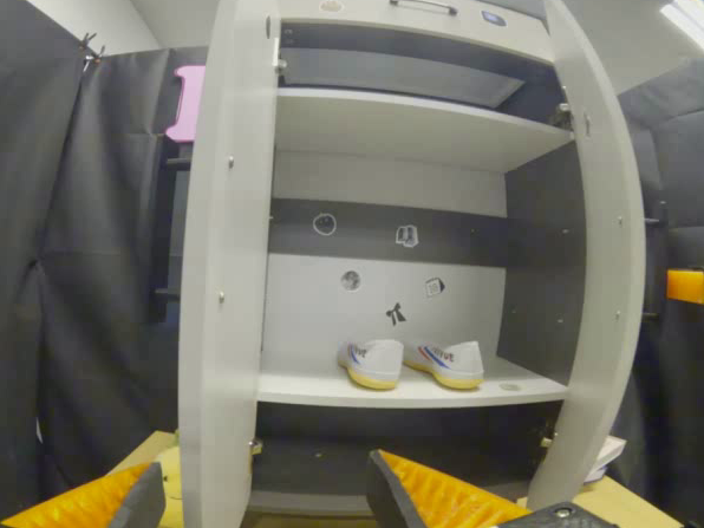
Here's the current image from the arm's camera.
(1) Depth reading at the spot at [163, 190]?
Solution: 1.041 m.
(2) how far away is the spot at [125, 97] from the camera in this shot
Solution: 1.048 m.
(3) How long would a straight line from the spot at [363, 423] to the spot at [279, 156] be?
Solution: 0.707 m.
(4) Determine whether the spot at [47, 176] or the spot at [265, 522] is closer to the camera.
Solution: The spot at [265, 522].
